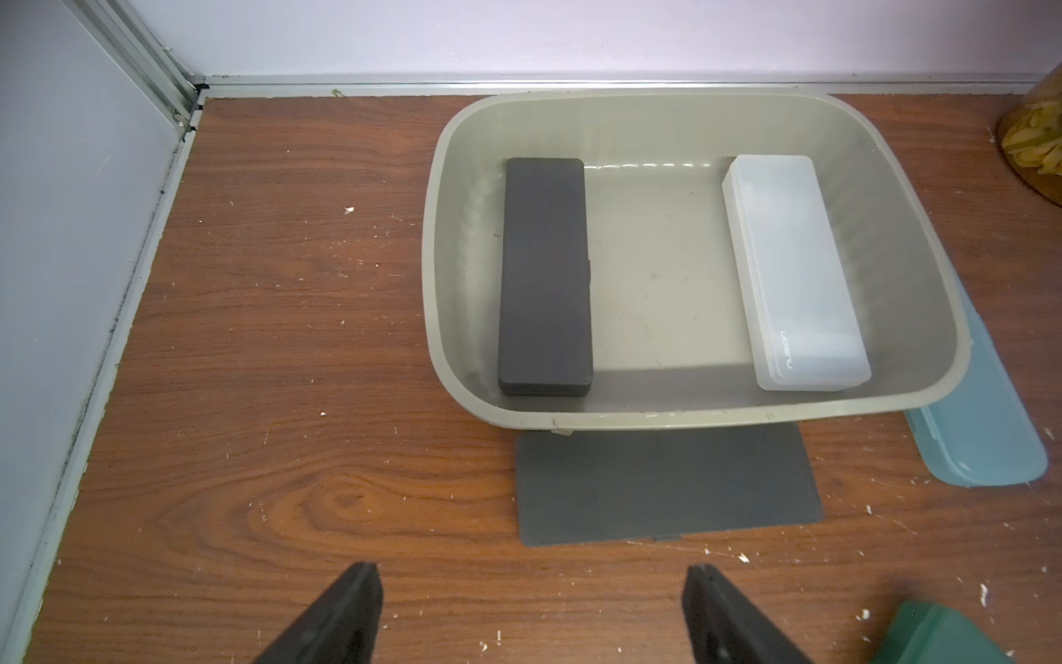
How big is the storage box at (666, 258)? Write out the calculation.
True size ≈ 36.4 cm
Edges: (422, 263), (943, 253)
Apparent size = √((943 − 422)² + (263 − 253)²) = 521 px
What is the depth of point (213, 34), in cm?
38.5
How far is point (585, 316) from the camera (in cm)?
27.3
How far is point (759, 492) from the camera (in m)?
0.244
